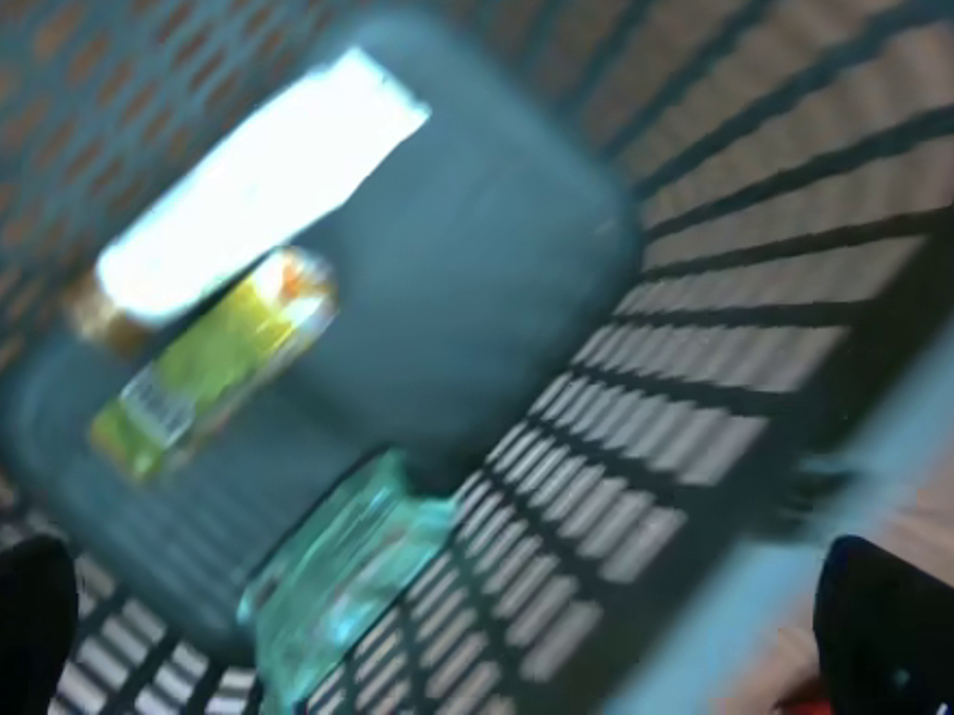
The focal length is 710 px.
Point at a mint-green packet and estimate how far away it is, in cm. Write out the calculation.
Pixel: (340, 570)
Edge pixels: (257, 660), (410, 494)
Size in pixels = sqrt((410 - 257)^2 + (660 - 494)^2) = 226 px
Real size: about 11.8 cm
Distance = focal length * real size / size in pixels = 710 * 11.8 / 226 = 37.1 cm
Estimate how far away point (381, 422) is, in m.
0.407
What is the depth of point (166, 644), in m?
0.368
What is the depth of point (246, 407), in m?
0.403
